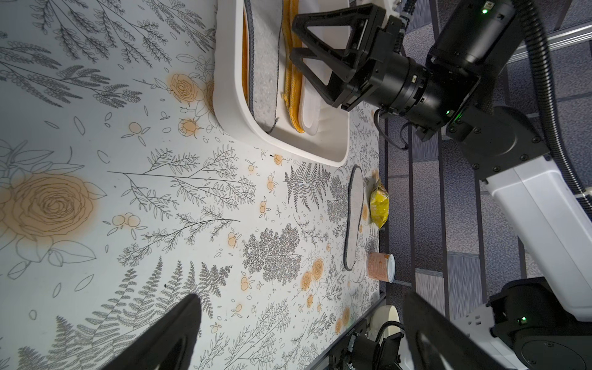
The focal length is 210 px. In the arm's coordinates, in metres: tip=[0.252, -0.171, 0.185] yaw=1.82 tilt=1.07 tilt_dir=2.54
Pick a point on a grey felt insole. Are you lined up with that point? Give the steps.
Grey felt insole: pixel (264, 73)
Spot straight below the gripper: (153, 259)
Offset right in the picture ≈ 0.118 m
Offset up in the picture ≈ 0.232 m
Picture right, in the arm's axes = (cos(yaw), sin(yaw)) = (cos(1.82), sin(1.82)) = (-0.247, 0.969)
Picture up, in the arm's axes = (-sin(yaw), cos(yaw)) = (-0.969, -0.247)
Move = offset right * picture right + offset up * picture up = 0.118 * (-0.247, 0.969) + 0.232 * (-0.969, -0.247) = (-0.254, 0.057) m
Goal = tip + move = (0.252, -0.171) + (-0.254, 0.057) = (-0.002, -0.114) m
Length of the move = sqrt((-0.254)^2 + 0.057^2) = 0.260 m
Lined up (within 0.02 m)? 0.260 >= 0.02, so no
